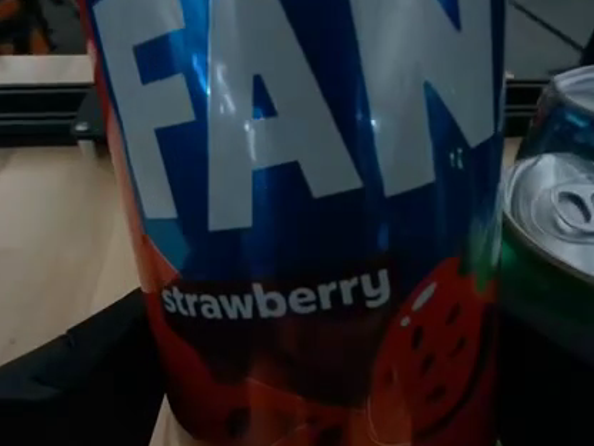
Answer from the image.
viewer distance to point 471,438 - 7.8 centimeters
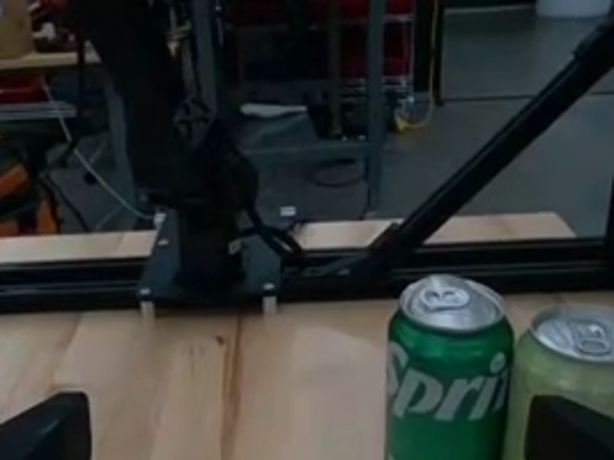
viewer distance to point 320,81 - 340.3 centimeters
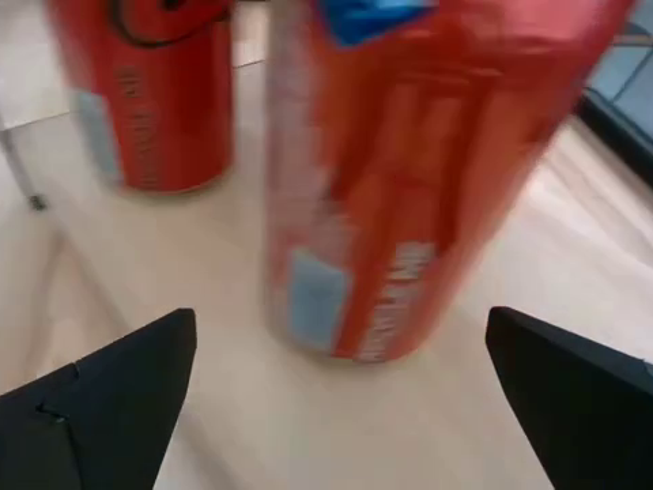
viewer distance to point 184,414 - 13.2 centimeters
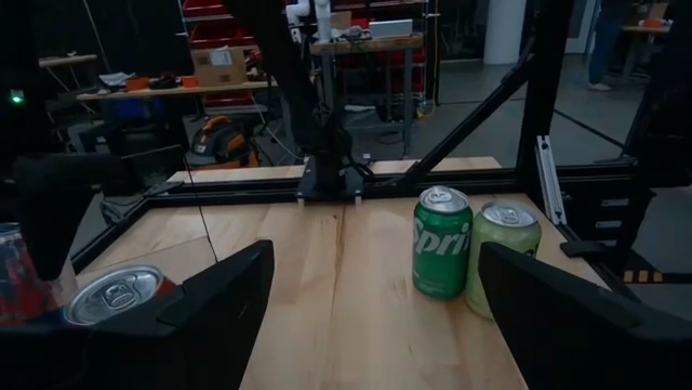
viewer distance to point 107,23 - 406.8 centimeters
